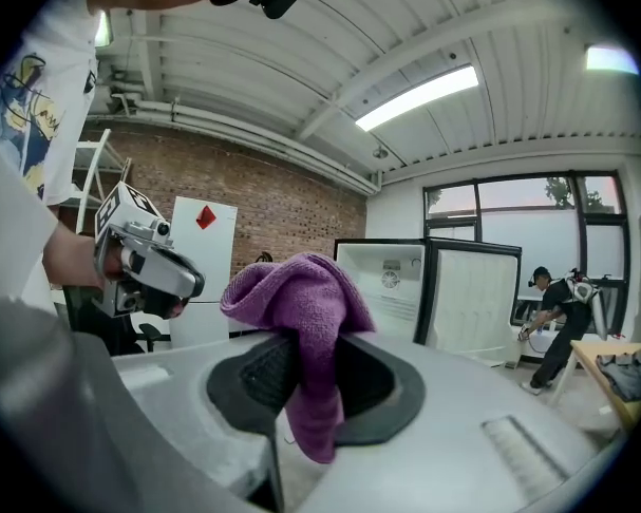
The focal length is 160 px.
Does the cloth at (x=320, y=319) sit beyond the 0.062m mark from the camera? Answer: Yes
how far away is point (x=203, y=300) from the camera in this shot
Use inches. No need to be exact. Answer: 43in
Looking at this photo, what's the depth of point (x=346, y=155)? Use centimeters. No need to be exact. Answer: 225cm
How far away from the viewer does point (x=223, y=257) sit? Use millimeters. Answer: 1170mm
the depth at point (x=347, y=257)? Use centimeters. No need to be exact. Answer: 76cm
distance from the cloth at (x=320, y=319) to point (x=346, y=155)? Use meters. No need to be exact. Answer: 2.75m
